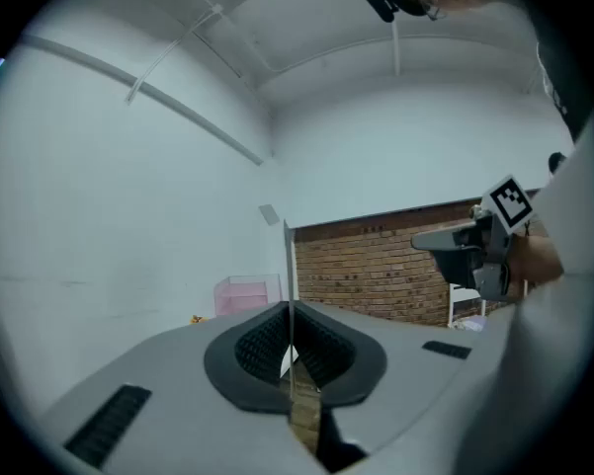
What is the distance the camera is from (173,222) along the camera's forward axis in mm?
643

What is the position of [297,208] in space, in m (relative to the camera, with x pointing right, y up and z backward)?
(0.001, 0.268, -1.368)

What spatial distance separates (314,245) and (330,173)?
68.6 cm

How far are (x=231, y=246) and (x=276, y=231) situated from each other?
0.50 metres

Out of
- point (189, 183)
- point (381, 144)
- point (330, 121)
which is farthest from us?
point (330, 121)

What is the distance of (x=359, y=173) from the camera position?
1.15m

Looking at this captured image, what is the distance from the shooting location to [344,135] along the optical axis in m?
1.22

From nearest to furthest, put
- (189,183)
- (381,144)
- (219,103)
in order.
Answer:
(189,183) < (219,103) < (381,144)

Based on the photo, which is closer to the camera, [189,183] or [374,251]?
[189,183]

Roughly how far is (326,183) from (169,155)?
1.18 m

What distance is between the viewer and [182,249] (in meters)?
0.68

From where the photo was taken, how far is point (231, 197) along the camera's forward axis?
1.05m

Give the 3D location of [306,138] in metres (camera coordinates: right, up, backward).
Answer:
(0.113, 1.033, -1.380)

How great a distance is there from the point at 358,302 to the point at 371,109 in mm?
1860

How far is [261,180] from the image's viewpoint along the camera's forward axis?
1.38 metres

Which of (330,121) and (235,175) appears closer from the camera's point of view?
(235,175)

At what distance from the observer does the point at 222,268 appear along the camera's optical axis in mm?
910

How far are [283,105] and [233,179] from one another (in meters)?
1.38

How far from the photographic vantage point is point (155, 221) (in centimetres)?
55.4

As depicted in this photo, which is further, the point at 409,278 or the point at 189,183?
the point at 409,278

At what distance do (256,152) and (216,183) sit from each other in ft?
1.94

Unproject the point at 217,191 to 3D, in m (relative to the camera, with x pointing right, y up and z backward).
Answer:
(-0.551, 0.325, -0.932)

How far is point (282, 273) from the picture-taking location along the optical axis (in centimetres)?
132.7
